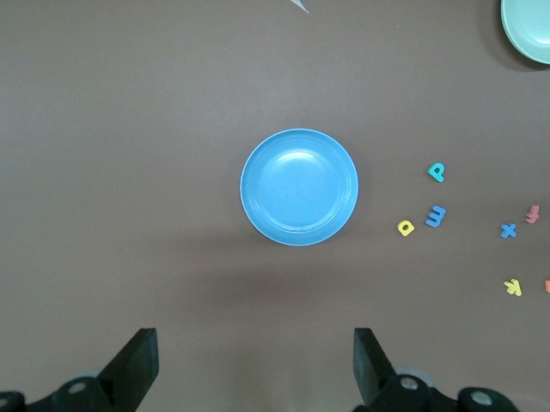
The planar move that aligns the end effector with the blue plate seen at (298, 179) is 45 mm right and 77 mm up.
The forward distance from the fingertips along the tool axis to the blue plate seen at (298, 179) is 415 mm.
